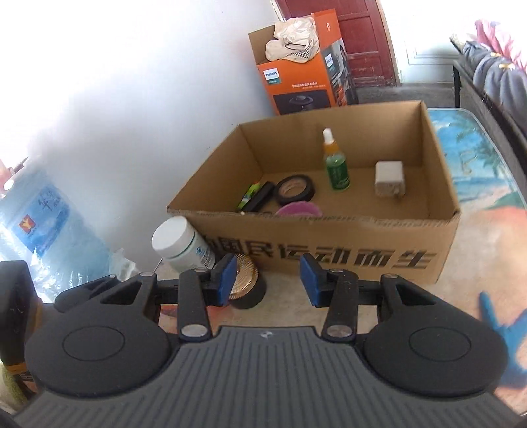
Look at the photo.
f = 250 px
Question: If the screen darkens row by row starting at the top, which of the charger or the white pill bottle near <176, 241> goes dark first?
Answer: the charger

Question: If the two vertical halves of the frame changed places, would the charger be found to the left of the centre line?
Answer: yes

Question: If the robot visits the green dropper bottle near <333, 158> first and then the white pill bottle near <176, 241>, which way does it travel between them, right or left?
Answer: left

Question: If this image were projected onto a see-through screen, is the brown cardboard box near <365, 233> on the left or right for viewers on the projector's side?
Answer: right

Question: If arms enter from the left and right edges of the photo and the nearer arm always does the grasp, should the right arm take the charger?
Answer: yes

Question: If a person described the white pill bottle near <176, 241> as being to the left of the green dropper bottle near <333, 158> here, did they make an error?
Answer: no

